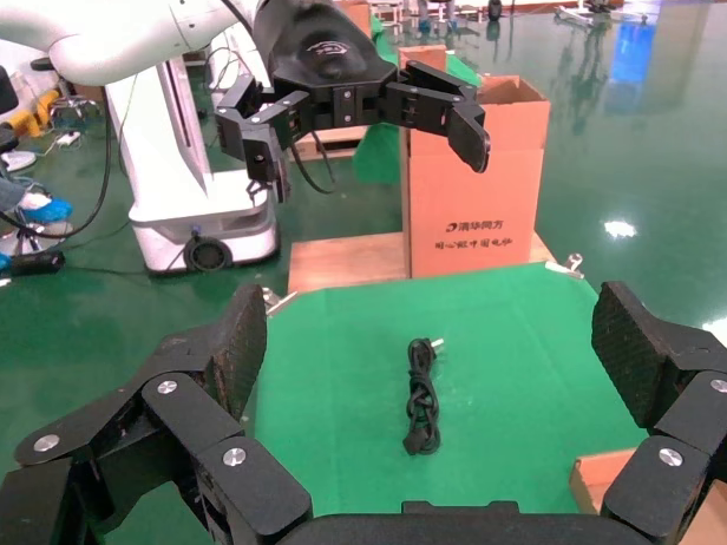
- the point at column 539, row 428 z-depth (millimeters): 666
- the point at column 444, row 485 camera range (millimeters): 608
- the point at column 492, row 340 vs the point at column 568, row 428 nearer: point at column 568, row 428
